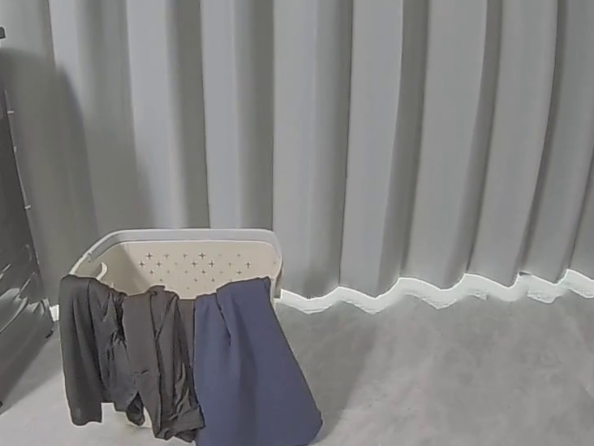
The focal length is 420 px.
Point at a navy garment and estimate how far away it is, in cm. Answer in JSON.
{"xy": [252, 392], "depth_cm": 70.2}
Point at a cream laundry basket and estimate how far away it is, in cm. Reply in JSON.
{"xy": [192, 262], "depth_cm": 92.4}
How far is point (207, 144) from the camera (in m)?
1.151
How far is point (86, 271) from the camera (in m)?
0.784
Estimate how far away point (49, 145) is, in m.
1.102
